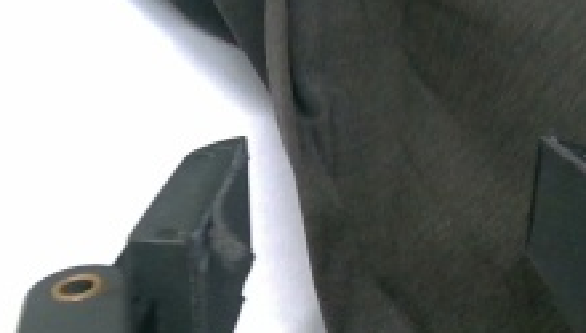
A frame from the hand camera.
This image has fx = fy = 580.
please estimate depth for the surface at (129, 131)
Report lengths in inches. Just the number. 8.0
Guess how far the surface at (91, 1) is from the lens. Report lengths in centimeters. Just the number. 23.6
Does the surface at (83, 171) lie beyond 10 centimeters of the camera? yes
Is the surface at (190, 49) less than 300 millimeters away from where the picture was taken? yes
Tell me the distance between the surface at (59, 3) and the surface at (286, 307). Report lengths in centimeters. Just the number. 15.0
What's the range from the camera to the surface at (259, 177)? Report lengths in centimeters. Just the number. 20.1
